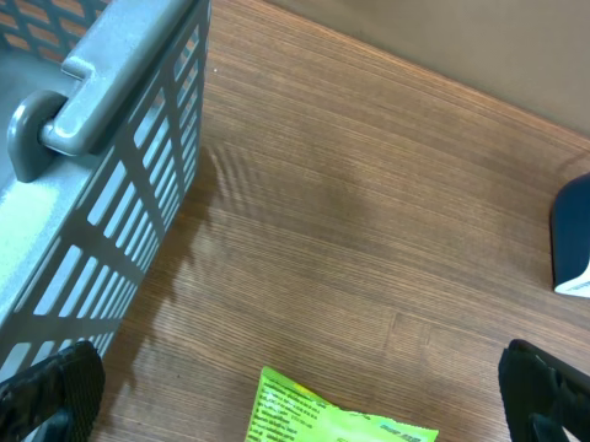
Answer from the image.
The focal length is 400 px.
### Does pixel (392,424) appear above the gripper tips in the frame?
No.

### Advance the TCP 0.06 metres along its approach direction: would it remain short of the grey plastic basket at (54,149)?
No.

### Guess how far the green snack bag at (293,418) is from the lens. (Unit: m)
Around 0.308 metres.

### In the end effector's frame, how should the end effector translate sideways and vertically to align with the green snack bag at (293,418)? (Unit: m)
Left: 0.008 metres; down: 0.200 metres.

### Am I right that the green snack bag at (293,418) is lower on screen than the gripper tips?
Yes.

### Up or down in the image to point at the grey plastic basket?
Up.

